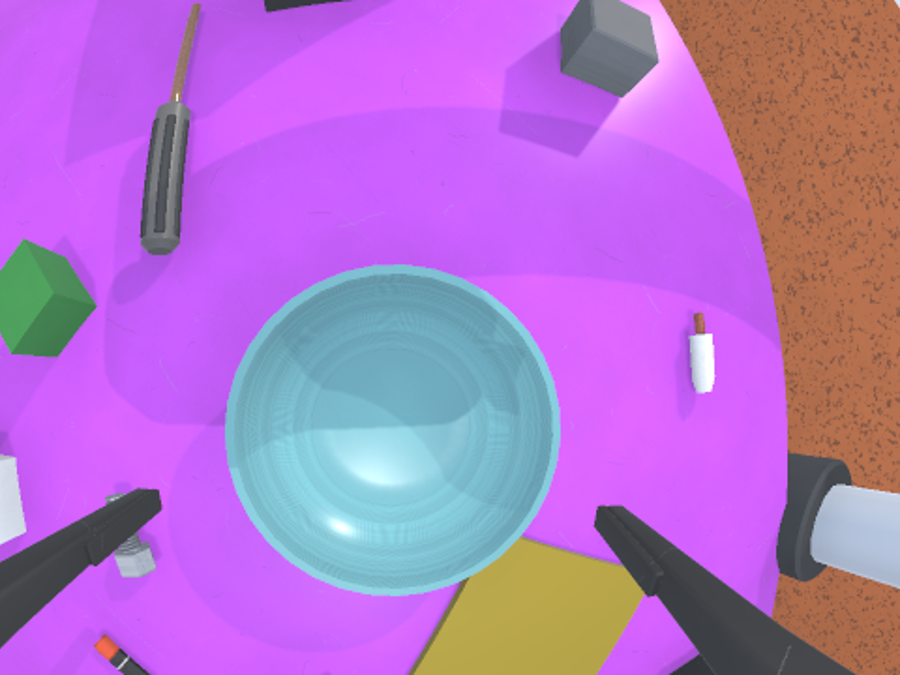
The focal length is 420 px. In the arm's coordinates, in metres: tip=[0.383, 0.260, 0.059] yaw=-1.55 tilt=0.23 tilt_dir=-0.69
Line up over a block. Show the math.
Block: pixel (38, 300)
Going straight down, the gripper lands at: (360, 461)
Offset right in the picture: about -0.122 m
Offset up in the picture: about 0.054 m
Picture right, in the arm's axes = (cos(yaw), sin(yaw)) = (cos(-1.55), sin(-1.55)) = (0.021, -1.000)
Picture up, in the arm's axes = (-sin(yaw), cos(yaw)) = (1.000, 0.021)
Move = offset right * picture right + offset up * picture up = -0.122 * (0.021, -1.000) + 0.054 * (1.000, 0.021) = (0.051, 0.123) m
Goal = tip + move = (0.383, 0.260) + (0.051, 0.123) = (0.434, 0.383) m
Distance to move = sqrt(0.051^2 + 0.123^2) = 0.133 m
Lined up to begin with (within 0.02 m)? 0.133 >= 0.02, so no
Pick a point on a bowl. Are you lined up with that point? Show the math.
Bowl: pixel (392, 430)
Going straight down, the gripper lands at: (360, 461)
Offset right in the picture: about 0.011 m
Offset up in the picture: about 0.012 m
Picture right, in the arm's axes = (cos(yaw), sin(yaw)) = (cos(-1.55), sin(-1.55)) = (0.021, -1.000)
Picture up, in the arm's axes = (-sin(yaw), cos(yaw)) = (1.000, 0.021)
Move = offset right * picture right + offset up * picture up = 0.011 * (0.021, -1.000) + 0.012 * (1.000, 0.021) = (0.012, -0.011) m
Goal = tip + move = (0.383, 0.260) + (0.012, -0.011) = (0.395, 0.249) m
Distance to move = sqrt(0.012^2 + (-0.011)^2) = 0.016 m
Lined up (within 0.02 m)? 0.016 < 0.02, so yes
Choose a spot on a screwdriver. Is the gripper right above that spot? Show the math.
Screwdriver: pixel (167, 160)
Going straight down, the gripper lands at: (360, 461)
Offset right in the picture: about -0.081 m
Offset up in the picture: about 0.112 m
Picture right, in the arm's axes = (cos(yaw), sin(yaw)) = (cos(-1.55), sin(-1.55)) = (0.021, -1.000)
Picture up, in the arm's axes = (-sin(yaw), cos(yaw)) = (1.000, 0.021)
Move = offset right * picture right + offset up * picture up = -0.081 * (0.021, -1.000) + 0.112 * (1.000, 0.021) = (0.110, 0.083) m
Goal = tip + move = (0.383, 0.260) + (0.110, 0.083) = (0.493, 0.343) m
Distance to move = sqrt(0.110^2 + 0.083^2) = 0.138 m
Lined up (within 0.02 m)? 0.138 >= 0.02, so no
